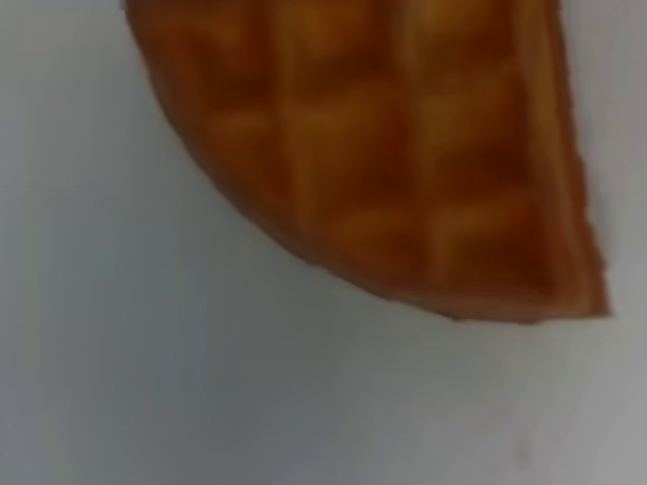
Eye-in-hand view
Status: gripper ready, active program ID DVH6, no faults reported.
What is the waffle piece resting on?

A plain pale grey surface.

How far away does point [226, 473] sit from the point where this was shot?

Its depth is about 25.8cm.

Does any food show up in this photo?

Yes, it does.

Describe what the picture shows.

A blurry, close-up view of a golden-brown piece of waffle with one curved edge, on a plain pale grey surface.

Give me the range from the camera to point [490, 25].

Depth: 22.9cm.

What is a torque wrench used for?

It is used to tighten a bolt or nut to a specific torque.

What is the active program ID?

DVH6

I want to know how far the wedge at [390, 107] is from the camera.

It's about 23.2cm away.

